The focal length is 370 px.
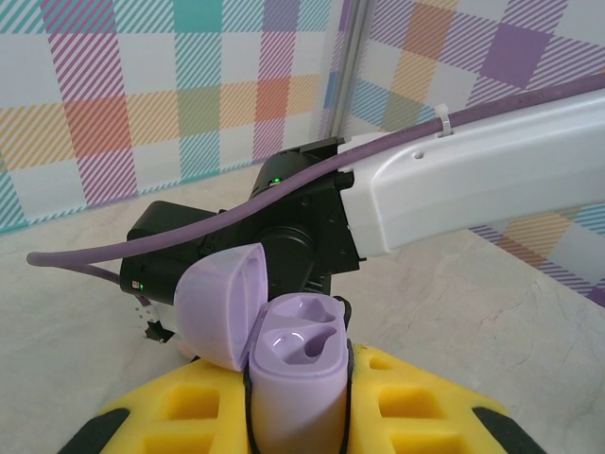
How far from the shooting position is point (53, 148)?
0.54 m

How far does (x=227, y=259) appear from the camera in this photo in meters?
0.08

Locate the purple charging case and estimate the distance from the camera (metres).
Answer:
(299,374), 0.067 metres

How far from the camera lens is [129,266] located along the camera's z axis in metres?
0.25

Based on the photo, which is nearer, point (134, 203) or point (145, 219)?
point (145, 219)

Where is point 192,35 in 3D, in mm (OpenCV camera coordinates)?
(-171, -314, 600)

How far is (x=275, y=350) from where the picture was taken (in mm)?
77

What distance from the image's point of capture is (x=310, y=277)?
0.732 ft

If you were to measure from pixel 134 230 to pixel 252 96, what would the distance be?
0.58m

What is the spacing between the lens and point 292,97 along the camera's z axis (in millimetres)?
826

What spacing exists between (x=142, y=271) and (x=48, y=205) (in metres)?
0.45

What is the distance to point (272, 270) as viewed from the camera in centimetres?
20.4

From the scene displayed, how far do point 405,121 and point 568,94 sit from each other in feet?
2.24

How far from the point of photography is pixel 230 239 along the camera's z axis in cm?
24.0

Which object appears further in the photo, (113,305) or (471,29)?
(471,29)

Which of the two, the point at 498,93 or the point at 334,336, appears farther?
the point at 498,93

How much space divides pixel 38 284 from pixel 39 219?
0.16m

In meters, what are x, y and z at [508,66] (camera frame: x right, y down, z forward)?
(0.376, -0.288, 0.654)
